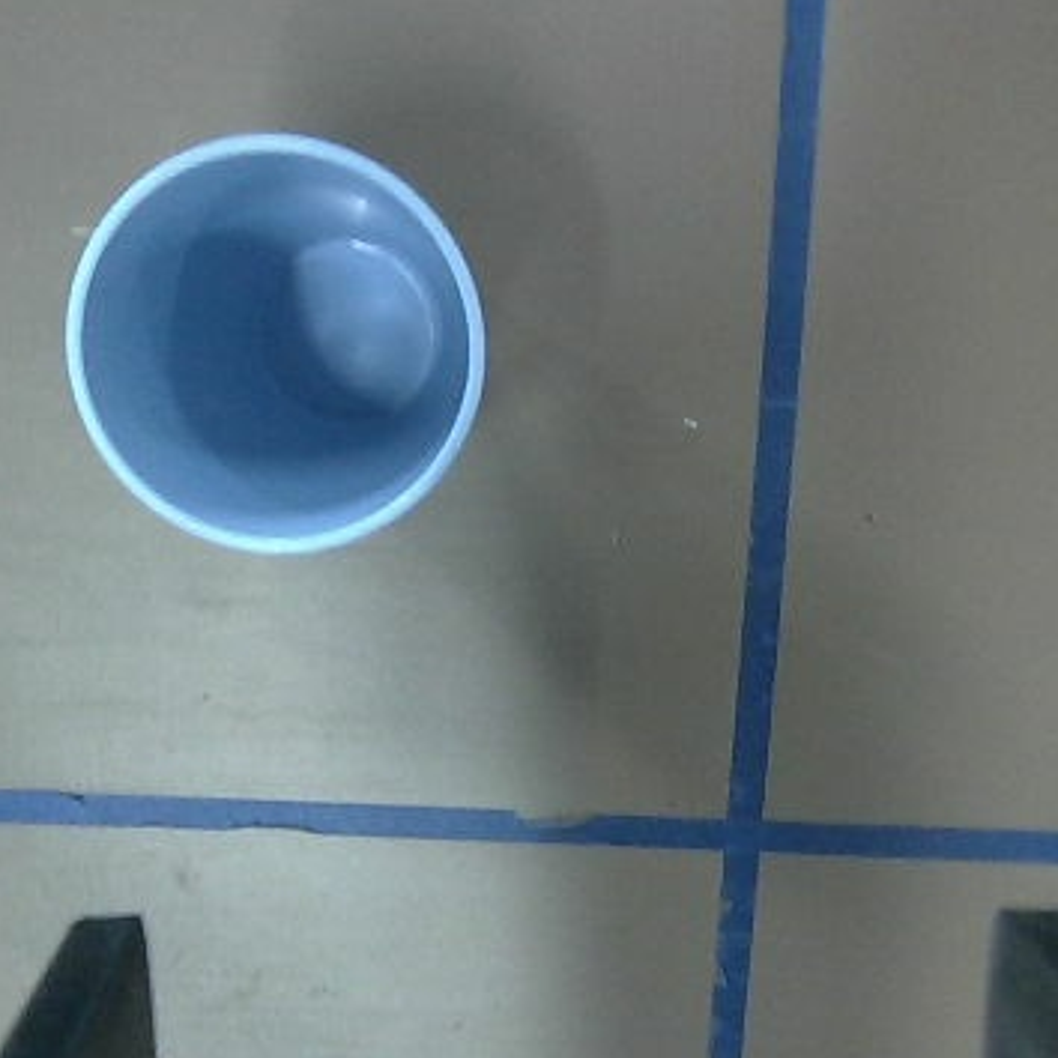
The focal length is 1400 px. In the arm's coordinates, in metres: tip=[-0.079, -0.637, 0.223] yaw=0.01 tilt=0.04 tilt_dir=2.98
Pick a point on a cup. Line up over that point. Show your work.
Cup: pixel (273, 327)
Going straight down, the gripper lands at: (556, 586)
Error right in the image ≈ -0.072 m
Error up in the image ≈ 0.070 m
Image right, in the arm's axes = (cos(yaw), sin(yaw)) = (cos(0.01), sin(0.01)) = (1.000, 0.010)
Image up, in the arm's axes = (-sin(yaw), cos(yaw)) = (-0.010, 1.000)
Move = error right * image right + error up * image up = -0.072 * (1.000, 0.010) + 0.070 * (-0.010, 1.000) = (-0.073, 0.069) m
New position = tip + move = (-0.079, -0.637) + (-0.073, 0.069) = (-0.152, -0.568) m
Distance to move = sqrt((-0.073)^2 + 0.069^2) = 0.100 m
Already lined up (within 0.02 m)? 0.100 >= 0.02, so no
